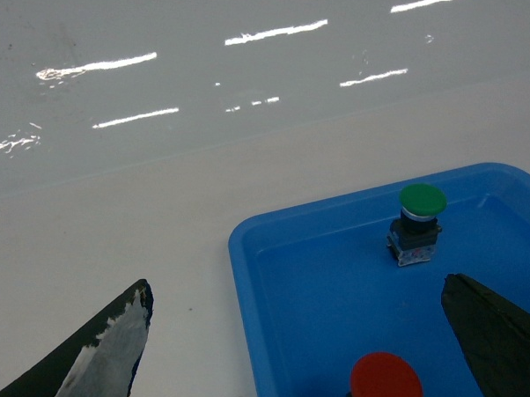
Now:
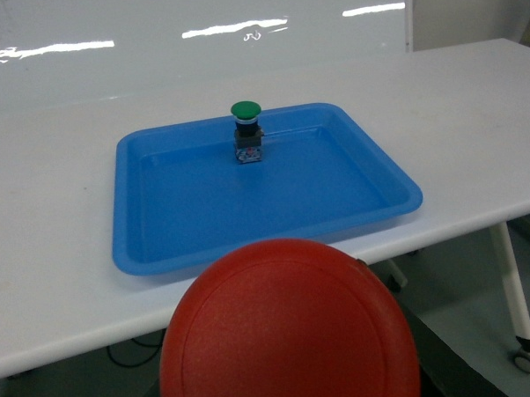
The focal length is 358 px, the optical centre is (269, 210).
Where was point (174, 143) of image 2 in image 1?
[299, 232]
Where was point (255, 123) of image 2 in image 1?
[434, 218]
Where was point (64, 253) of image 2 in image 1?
out of view
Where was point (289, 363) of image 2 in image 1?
out of view
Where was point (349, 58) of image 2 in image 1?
[478, 79]
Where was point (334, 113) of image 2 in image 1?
[516, 178]
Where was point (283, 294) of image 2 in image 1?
out of view
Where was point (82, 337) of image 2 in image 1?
out of view
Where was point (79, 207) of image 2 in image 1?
[189, 344]
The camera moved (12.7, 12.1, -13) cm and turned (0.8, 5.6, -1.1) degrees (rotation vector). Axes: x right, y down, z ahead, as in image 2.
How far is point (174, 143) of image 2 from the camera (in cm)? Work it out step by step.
Same point in image 1: (299, 232)
Lens distortion: small
Corrected for the turn = (299, 232) rotated by (-0.8, -5.6, 1.1) degrees = (263, 237)
Disparity in y = 237 - 143 = 94 px
Pixels from centre = 237 - 210 = 27 px
Depth = (focal length · move down - pixels from centre · move ahead) / disparity = (358 · 12.1 - 27 · (-13)) / 94 = (4331.8 - (-351)) / 94 = 4682.8 / 94 = 49.8 cm
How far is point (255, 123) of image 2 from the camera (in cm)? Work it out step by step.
Same point in image 1: (434, 218)
Lens distortion: small
Corrected for the turn = (434, 218) rotated by (-0.8, -5.6, 1.1) degrees = (393, 225)
Disparity in x = 393 - 255 = 138 px
Pixels from centre = 393 - 269 = 124 px
Depth = (focal length · move right - pixels from centre · move ahead) / disparity = (358 · 12.7 - 124 · (-13)) / 138 = (4546.6 - (-1612)) / 138 = 6158.6 / 138 = 44.6 cm
